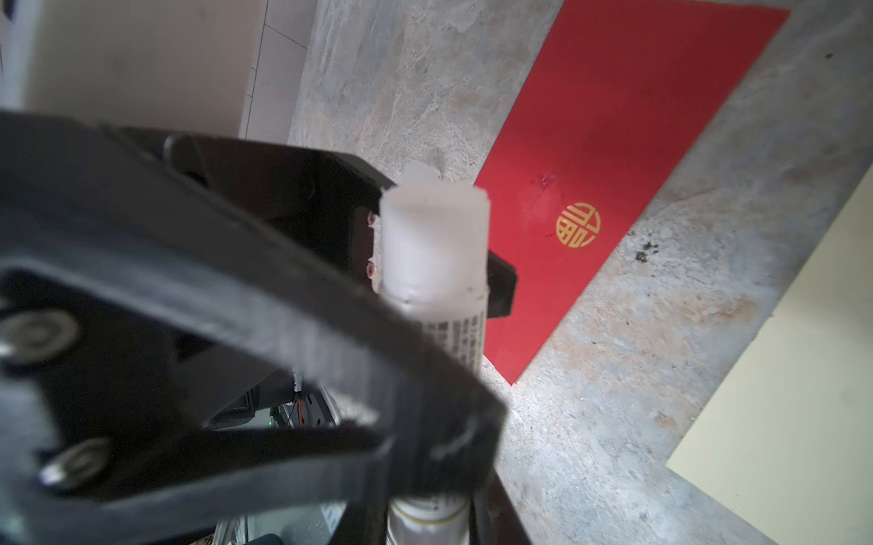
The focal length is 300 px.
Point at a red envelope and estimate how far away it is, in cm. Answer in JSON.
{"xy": [638, 69], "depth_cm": 17.0}
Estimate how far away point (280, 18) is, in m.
0.470
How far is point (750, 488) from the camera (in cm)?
14.0
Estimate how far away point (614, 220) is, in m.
0.177
